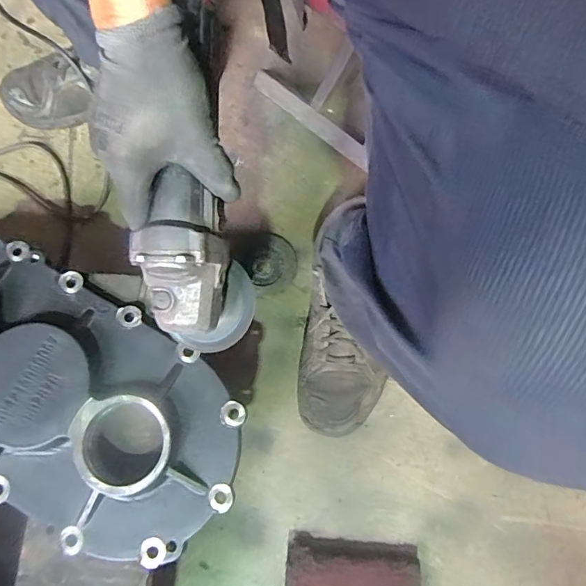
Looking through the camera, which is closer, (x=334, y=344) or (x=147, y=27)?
(x=147, y=27)

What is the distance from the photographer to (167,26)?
32.1 centimetres

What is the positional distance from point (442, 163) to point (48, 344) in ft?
1.319

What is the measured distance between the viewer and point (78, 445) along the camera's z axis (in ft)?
1.370

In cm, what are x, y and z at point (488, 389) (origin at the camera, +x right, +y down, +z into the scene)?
(6.0, 2.9, 14.4)

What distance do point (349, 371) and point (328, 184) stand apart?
0.272 metres

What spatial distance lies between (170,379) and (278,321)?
0.198 meters

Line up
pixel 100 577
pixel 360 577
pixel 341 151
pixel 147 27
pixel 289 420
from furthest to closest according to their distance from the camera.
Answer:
1. pixel 341 151
2. pixel 289 420
3. pixel 360 577
4. pixel 100 577
5. pixel 147 27

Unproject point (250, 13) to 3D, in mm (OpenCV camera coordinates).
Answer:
(-60, -404, 708)

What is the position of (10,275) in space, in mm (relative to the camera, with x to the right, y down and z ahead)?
(-285, -17, 488)

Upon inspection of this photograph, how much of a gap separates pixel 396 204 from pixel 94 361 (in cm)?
34.9

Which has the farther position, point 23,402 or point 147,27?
point 23,402

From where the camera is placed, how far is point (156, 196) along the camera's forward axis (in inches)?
14.86

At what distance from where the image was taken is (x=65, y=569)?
42.4 cm

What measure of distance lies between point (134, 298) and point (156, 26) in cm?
25.6

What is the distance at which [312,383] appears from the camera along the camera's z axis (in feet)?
1.817

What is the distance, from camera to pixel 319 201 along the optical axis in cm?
66.5

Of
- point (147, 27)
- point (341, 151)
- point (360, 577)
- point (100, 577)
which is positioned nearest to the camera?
point (147, 27)

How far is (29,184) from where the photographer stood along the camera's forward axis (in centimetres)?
69.0

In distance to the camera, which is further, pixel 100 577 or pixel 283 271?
pixel 283 271

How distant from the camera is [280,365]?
0.611 meters

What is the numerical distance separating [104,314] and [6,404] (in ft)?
0.379

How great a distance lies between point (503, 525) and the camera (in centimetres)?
54.4
